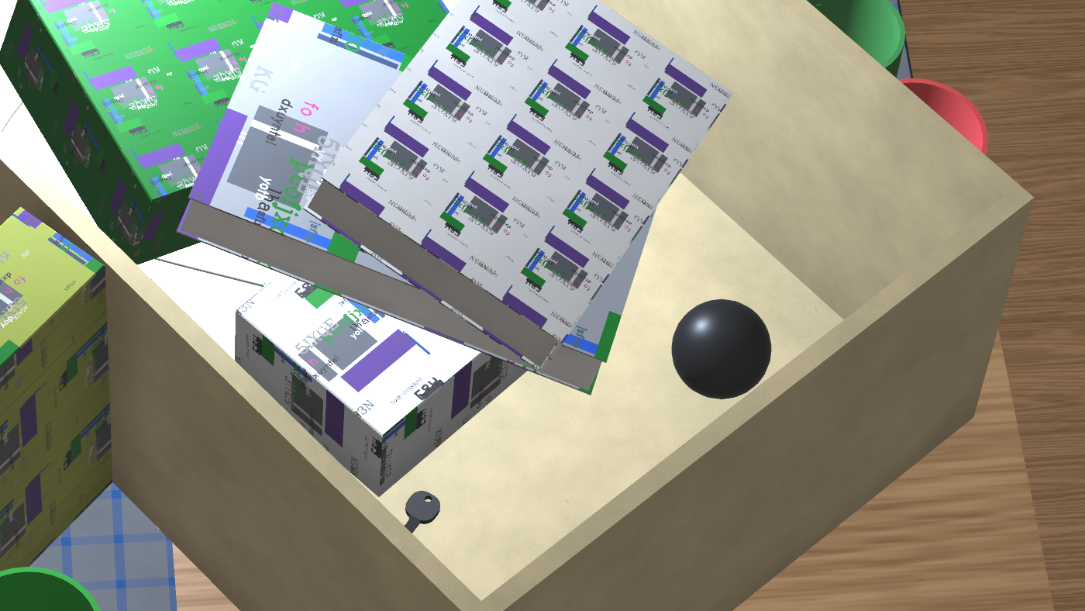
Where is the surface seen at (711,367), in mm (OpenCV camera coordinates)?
(95, 35, 2460)

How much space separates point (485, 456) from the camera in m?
2.470

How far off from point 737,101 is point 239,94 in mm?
308

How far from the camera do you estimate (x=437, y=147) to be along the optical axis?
7.572 feet

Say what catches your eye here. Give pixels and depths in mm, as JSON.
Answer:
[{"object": "key", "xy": [421, 509], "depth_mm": 2443}, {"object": "book", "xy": [519, 162], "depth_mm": 2324}]

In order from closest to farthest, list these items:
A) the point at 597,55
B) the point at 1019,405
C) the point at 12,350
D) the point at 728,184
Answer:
the point at 12,350, the point at 597,55, the point at 728,184, the point at 1019,405

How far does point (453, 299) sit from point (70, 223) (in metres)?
0.203

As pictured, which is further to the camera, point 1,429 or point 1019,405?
point 1019,405

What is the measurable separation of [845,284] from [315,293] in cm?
30.8

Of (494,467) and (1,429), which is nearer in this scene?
(1,429)

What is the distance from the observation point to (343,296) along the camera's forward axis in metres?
2.310

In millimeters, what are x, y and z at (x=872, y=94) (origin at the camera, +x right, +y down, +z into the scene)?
(179, -114, 2370)

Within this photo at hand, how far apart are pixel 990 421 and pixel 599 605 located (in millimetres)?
345

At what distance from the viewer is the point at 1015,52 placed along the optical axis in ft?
11.717

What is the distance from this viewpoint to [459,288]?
2277 millimetres

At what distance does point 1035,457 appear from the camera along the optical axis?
11.014 ft

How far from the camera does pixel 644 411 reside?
2.493 meters

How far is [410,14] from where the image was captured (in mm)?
2457
